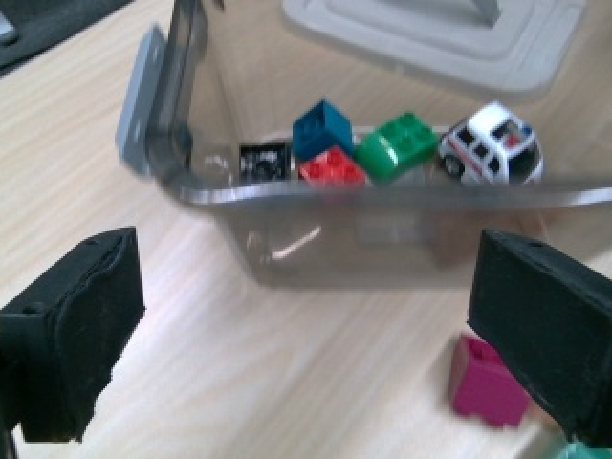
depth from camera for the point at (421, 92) About 34.3 centimetres.
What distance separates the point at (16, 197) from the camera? Looks like 29.4 centimetres.
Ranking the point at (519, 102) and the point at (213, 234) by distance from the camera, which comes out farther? The point at (519, 102) is farther.
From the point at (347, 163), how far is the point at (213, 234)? I'd say 10.2 centimetres.
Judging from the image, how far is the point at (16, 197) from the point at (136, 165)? Close to 18.7 centimetres.
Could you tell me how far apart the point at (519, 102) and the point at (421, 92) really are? Best guess: 7.3 centimetres.
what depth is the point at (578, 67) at Looks like 35.1 centimetres.
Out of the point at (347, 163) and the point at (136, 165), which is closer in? The point at (136, 165) is nearer the lens.
